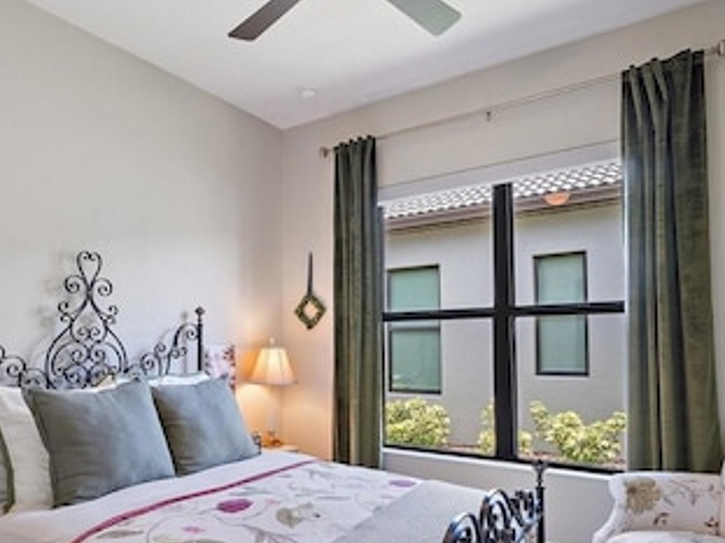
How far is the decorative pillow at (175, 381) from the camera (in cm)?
296.9
